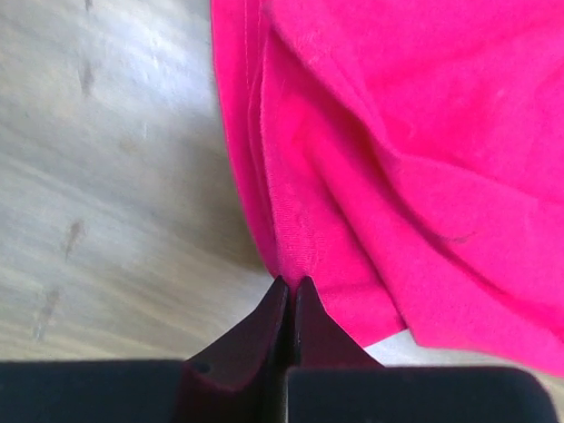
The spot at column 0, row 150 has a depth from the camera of 17 cm.
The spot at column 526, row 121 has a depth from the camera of 19 cm.
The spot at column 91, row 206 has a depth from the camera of 17 cm.
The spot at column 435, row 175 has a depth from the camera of 18 cm.
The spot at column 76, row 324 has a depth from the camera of 18 cm.
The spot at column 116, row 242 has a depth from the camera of 18 cm.
